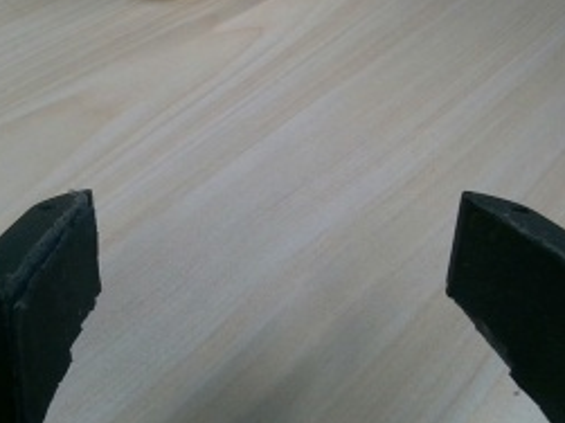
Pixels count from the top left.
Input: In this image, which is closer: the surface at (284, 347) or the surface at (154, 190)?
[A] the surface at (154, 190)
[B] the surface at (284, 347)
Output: [B]
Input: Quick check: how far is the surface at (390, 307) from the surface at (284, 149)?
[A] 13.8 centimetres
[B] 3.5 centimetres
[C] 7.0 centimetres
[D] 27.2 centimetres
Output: [C]
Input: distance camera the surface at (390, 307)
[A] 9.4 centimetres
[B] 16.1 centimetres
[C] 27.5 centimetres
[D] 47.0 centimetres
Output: [B]
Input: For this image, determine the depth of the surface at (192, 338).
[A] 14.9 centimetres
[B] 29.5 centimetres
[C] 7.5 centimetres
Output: [A]
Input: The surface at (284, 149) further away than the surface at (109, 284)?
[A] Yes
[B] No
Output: [A]
